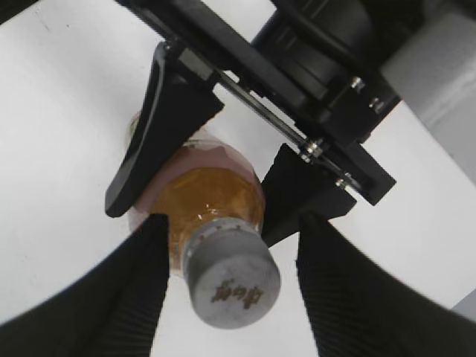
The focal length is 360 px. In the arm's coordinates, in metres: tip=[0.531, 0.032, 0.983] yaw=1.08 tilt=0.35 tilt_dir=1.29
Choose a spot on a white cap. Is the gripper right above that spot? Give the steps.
White cap: pixel (232, 285)
Spot straight below the gripper: (236, 241)
Gap right in the image ≈ -0.005 m
Gap up in the image ≈ -0.010 m
Image right, in the arm's axes = (cos(yaw), sin(yaw)) = (cos(1.08), sin(1.08)) = (0.471, 0.882)
Image up, in the arm's axes = (-sin(yaw), cos(yaw)) = (-0.882, 0.471)
Move = gap right · image right + gap up · image up = -0.005 · (0.471, 0.882) + (-0.010) · (-0.882, 0.471) = (0.006, -0.009) m
Goal = tip + move = (0.531, 0.032) + (0.006, -0.009) = (0.537, 0.023) m
Distance to move = √(0.006² + (-0.009)²) = 0.011 m
Lined up (within 0.02 m)? 0.011 < 0.02, so yes
